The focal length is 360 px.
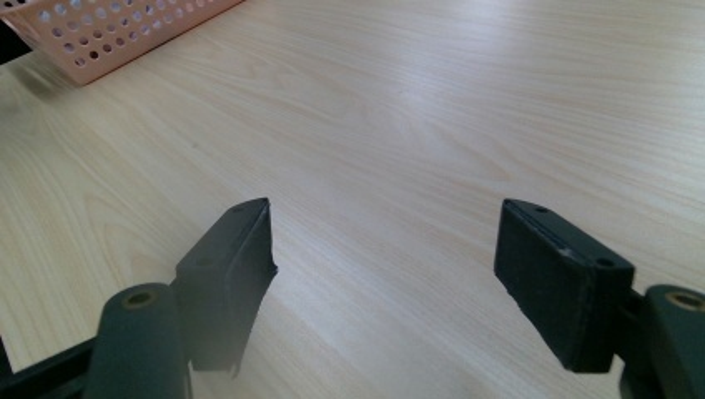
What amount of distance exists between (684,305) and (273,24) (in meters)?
0.432

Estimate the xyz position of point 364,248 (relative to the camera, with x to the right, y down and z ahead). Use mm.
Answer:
(7, 26, 191)

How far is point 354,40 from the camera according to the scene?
346mm

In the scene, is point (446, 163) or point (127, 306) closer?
point (127, 306)

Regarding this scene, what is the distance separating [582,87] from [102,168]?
35.9 centimetres

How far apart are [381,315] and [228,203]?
0.123 meters

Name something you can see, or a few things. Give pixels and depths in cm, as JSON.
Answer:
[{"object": "basket", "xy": [108, 34], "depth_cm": 37.6}]

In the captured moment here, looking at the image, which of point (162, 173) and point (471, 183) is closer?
point (471, 183)

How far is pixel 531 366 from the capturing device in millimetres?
142

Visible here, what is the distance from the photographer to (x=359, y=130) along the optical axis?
0.840ft

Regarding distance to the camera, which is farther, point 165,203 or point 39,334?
point 165,203

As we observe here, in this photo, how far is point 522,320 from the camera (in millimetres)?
154

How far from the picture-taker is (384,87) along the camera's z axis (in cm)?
28.6

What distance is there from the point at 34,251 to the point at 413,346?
24.6 cm

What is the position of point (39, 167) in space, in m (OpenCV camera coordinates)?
(-0.259, -0.026, 0.297)

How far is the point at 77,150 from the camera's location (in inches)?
11.92

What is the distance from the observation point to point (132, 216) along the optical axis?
238 mm

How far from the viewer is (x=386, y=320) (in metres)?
0.164
